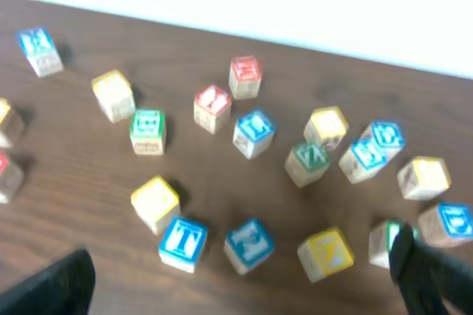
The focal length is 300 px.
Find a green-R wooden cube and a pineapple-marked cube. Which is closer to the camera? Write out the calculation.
Green-R wooden cube: pixel (149, 123), depth ≈ 28.6 cm
Pineapple-marked cube: pixel (155, 198), depth ≈ 24.7 cm
Depths: 24.7 < 28.6
Closer to the camera: pineapple-marked cube
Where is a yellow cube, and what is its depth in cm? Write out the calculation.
Position in the image: (325, 253)
Edges: (302, 263), (346, 244)
Span in the image = √((346 − 302)² + (263 − 244)²) = 48 px
Physical span ≈ 4.0 cm
Depth = focal length × physical span ÷ span in the image = 300 × 4.0 ÷ 48 = 25.0 cm
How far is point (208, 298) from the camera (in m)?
0.240
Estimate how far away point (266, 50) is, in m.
0.413
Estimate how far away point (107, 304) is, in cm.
22.9
